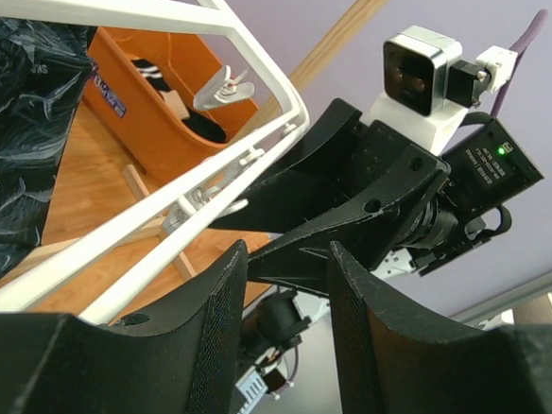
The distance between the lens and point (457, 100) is 21 centimeters.
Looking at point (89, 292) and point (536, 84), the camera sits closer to point (89, 292).
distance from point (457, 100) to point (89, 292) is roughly 53 centimeters
